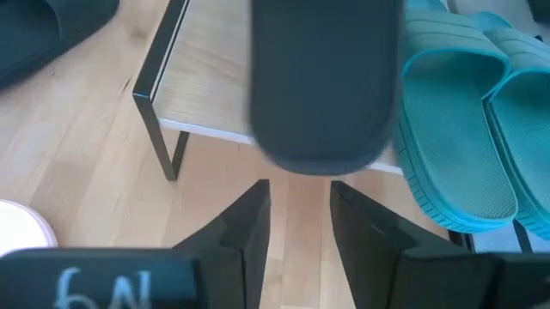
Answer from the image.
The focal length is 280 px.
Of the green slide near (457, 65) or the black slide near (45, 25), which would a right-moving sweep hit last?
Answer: the green slide
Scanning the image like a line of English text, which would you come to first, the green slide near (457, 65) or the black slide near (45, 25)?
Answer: the black slide
